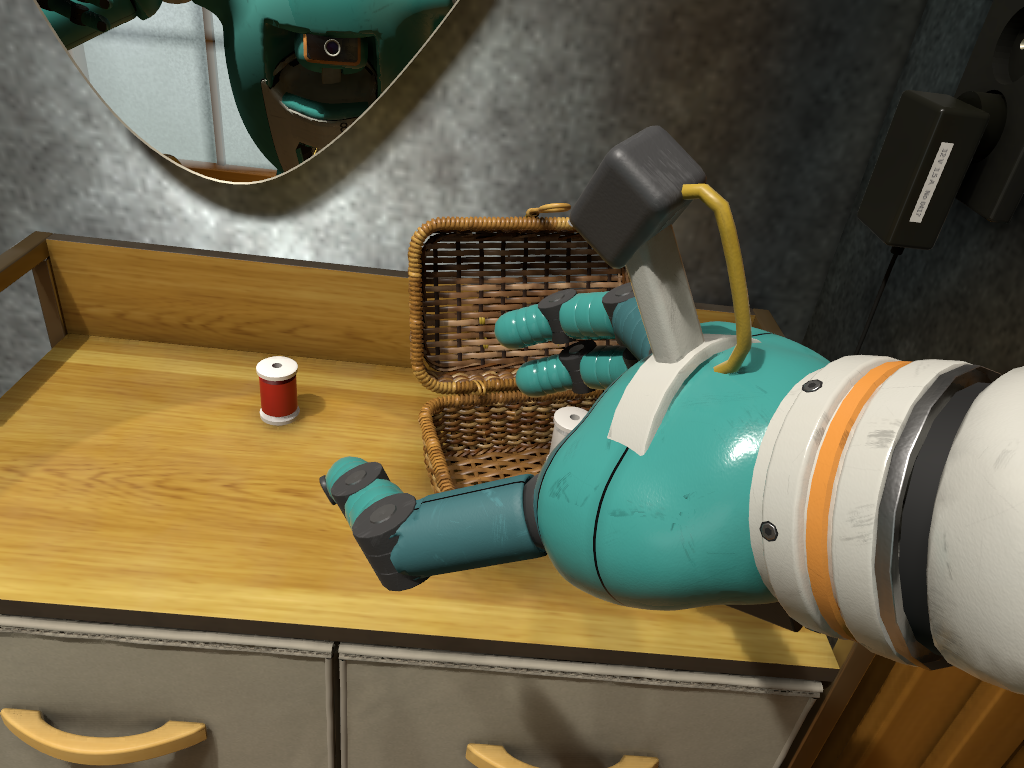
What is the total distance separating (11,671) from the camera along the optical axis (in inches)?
16.65

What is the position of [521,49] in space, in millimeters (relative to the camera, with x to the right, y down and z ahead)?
(7, -230, 518)

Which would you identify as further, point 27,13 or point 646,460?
point 27,13

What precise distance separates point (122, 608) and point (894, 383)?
39.6cm

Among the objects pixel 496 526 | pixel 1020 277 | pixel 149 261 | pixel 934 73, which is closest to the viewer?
pixel 496 526

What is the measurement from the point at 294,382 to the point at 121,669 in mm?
207

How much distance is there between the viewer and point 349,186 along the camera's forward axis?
22.46 inches

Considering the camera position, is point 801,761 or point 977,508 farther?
point 801,761

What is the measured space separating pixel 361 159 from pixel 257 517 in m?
0.270

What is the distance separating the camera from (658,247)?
167 mm

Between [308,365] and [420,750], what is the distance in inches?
12.00

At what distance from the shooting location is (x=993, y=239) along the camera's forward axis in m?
0.411

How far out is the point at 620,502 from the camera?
0.539 feet

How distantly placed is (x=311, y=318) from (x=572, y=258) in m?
0.215

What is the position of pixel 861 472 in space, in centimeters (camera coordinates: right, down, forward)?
(6.1, 1.5, 13.2)

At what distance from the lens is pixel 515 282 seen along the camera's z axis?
547 mm

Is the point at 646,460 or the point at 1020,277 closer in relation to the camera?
the point at 646,460

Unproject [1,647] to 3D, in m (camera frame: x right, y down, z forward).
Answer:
(-0.279, 0.144, 0.412)

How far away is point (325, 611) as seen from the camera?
0.411 meters

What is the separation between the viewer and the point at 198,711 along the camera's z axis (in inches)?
17.37

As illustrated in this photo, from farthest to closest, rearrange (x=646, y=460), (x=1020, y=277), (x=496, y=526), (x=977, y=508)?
(x=1020, y=277)
(x=496, y=526)
(x=646, y=460)
(x=977, y=508)

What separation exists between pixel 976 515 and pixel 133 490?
474 millimetres

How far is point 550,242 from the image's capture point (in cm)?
59.3
